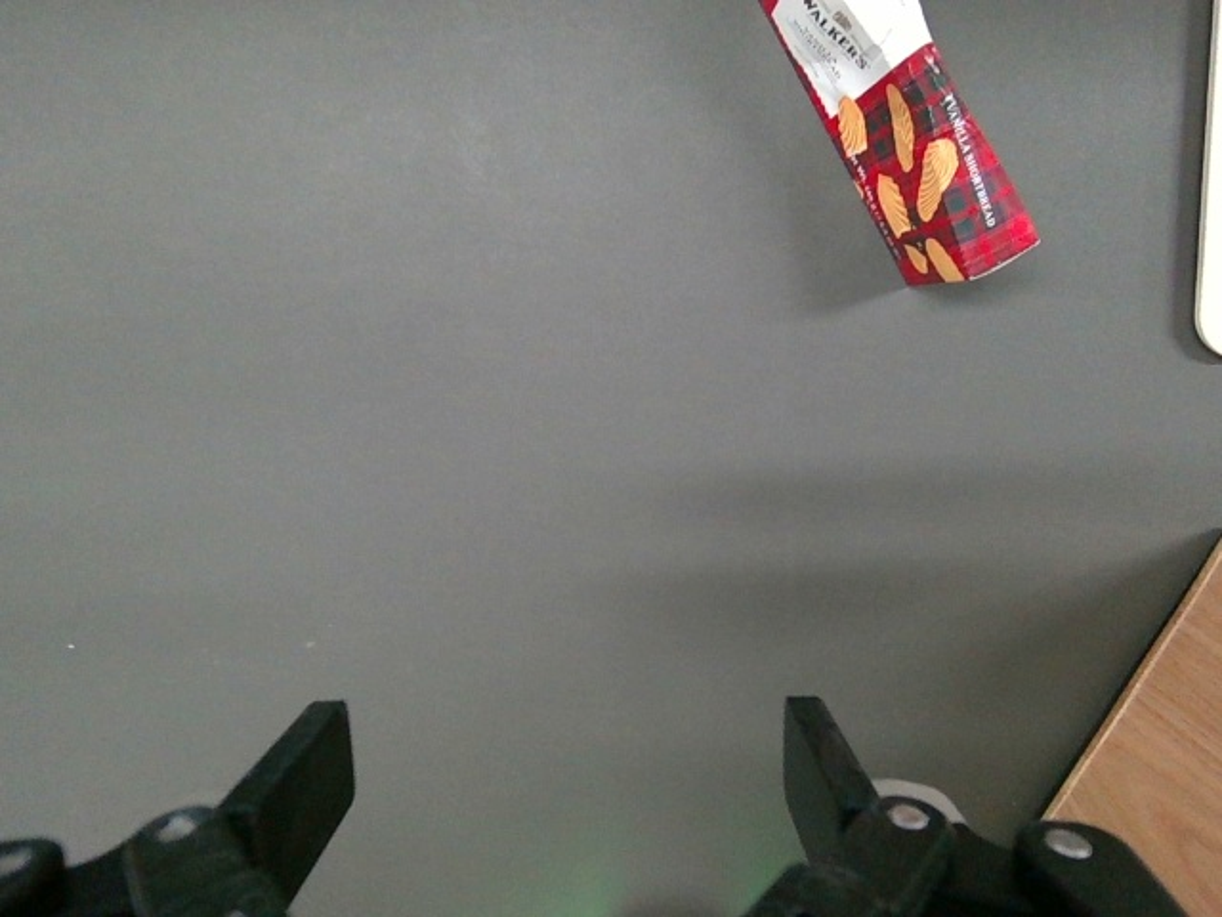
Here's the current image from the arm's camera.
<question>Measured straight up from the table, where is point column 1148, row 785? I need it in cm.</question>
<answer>6.6</answer>
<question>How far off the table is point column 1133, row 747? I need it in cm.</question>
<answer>4.4</answer>
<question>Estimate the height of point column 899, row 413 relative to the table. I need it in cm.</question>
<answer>0.0</answer>
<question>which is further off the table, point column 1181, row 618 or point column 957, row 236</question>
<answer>point column 957, row 236</answer>
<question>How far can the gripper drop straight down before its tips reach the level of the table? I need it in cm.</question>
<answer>37.9</answer>
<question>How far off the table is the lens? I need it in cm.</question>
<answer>52.5</answer>
